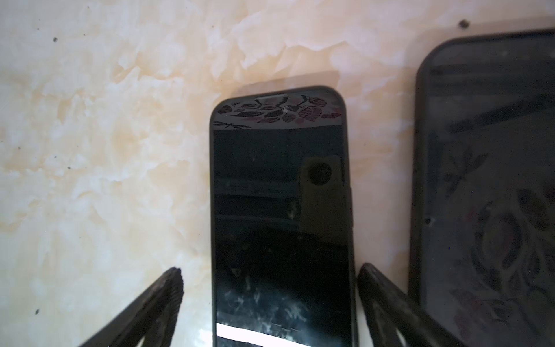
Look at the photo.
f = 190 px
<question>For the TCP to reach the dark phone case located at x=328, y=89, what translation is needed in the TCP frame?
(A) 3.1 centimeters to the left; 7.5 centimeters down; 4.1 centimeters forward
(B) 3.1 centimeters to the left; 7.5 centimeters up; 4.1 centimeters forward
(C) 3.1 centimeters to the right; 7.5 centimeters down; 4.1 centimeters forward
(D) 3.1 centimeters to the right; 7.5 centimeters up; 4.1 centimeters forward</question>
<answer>D</answer>
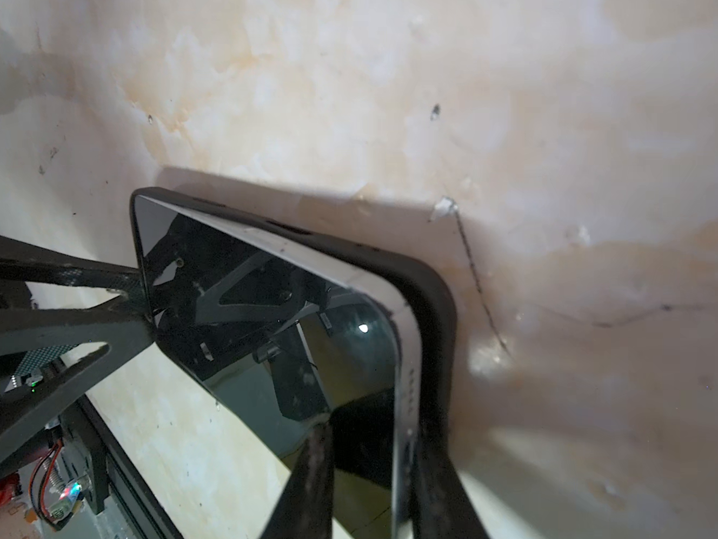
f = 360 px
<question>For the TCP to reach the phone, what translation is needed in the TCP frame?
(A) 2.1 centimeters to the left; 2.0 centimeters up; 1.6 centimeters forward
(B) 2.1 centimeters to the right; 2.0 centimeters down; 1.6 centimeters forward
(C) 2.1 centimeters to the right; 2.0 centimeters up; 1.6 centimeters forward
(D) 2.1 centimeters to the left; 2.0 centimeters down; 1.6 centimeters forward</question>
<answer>A</answer>
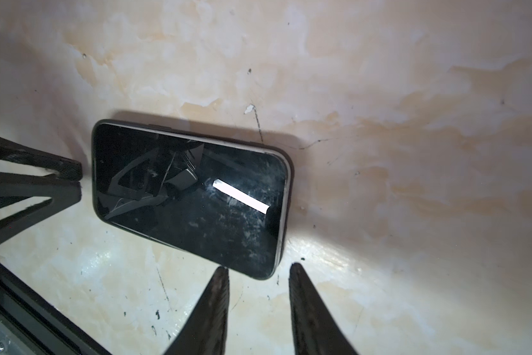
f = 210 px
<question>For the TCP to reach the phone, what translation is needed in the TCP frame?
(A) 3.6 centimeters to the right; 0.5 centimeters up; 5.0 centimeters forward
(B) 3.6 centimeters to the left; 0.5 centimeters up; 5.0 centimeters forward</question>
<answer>B</answer>
